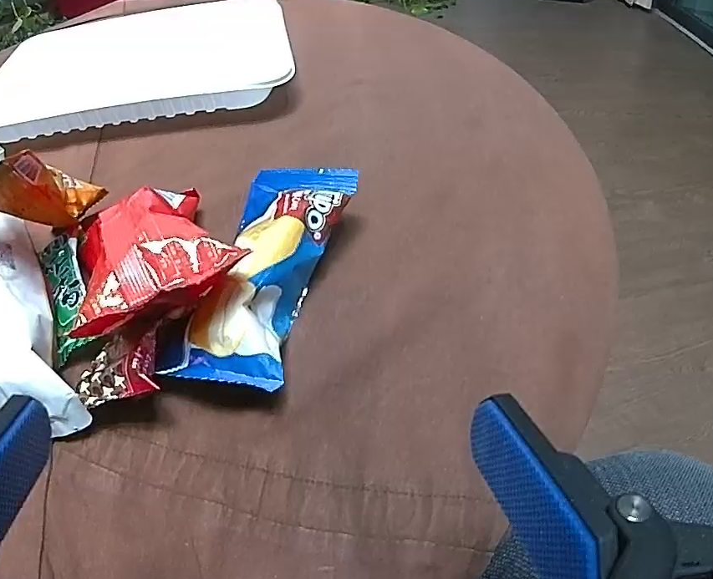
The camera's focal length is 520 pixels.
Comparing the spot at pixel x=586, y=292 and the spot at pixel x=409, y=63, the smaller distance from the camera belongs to the spot at pixel x=586, y=292.
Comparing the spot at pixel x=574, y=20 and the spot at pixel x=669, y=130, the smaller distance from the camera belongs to the spot at pixel x=669, y=130.
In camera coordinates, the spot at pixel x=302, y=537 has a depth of 6.8 in.
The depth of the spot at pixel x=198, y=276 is 7.6 in.
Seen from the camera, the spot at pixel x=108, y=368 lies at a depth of 7.6 in.
